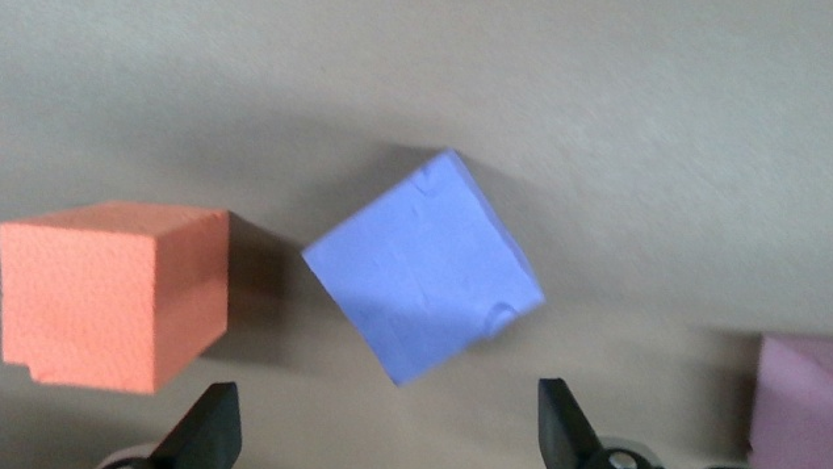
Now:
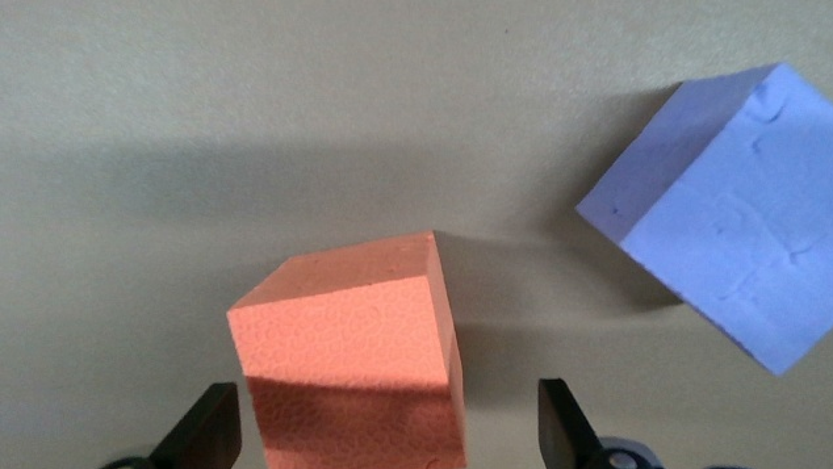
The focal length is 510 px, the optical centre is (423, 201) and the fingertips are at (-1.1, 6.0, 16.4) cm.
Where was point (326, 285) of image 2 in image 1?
[87, 225]
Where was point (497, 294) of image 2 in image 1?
[269, 278]
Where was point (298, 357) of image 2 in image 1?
[46, 273]
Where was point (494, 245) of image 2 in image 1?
[277, 237]
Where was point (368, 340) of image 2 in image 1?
[100, 274]
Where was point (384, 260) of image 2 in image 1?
[153, 220]
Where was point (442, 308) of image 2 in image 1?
[192, 270]
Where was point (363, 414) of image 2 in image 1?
[83, 329]
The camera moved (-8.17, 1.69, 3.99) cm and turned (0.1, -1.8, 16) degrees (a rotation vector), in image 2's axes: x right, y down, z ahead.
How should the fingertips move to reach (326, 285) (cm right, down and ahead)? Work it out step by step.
Same point in image 1: (87, 225)
Lens distortion: small
Corrected for the turn = (87, 225) rotated by (-0.1, 1.8, -16) degrees = (128, 313)
Shift in x = 128 - 326 = -198 px
Pixels from centre = 128 - 423 = -295 px
Depth = (focal length × move right - pixels from centre × move ahead) / shift = (510 × (-8.17) - (-295) × 3.99) / (-198) = (-4166.7 - (-1177.05)) / (-198) = -2989.65 / (-198) = 15.1 cm
Right of the camera = (x - centre x) × depth / focal length = (326 - 423) × 15.1 / 510 = -2.9 cm
Down from the camera = (y - centre y) × depth / focal length = (285 - 201) × 15.1 / 510 = 2.5 cm
Offset = (right, down, depth) - fingertips = (-2.9, 2.5, 15.1) - (-1.1, 6.0, 16.4) = (-1.8, -3.5, -1.3) cm
Would closing now pinch that exact spot? no
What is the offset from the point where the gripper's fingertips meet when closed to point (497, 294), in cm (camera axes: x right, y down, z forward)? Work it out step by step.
Same point in image 1: (269, 278)
Lens distortion: small
Corrected for the turn = (269, 278) rotated by (-0.1, 1.8, -16) degrees = (313, 315)
Shift in x = 313 - 497 = -184 px
Pixels from centre = 313 - 423 = -110 px
Depth = (focal length × move right - pixels from centre × move ahead) / shift = (510 × (-8.17) - (-110) × 3.99) / (-184) = (-4166.7 - (-438.9)) / (-184) = -3727.8 / (-184) = 20.3 cm
Right of the camera = (x - centre x) × depth / focal length = (497 - 423) × 20.3 / 510 = 2.9 cm
Down from the camera = (y - centre y) × depth / focal length = (294 - 201) × 20.3 / 510 = 3.7 cm
Offset = (right, down, depth) - fingertips = (2.9, 3.7, 20.3) - (-1.1, 6.0, 16.4) = (4.0, -2.3, 3.9) cm
Would closing now pinch that exact spot? no
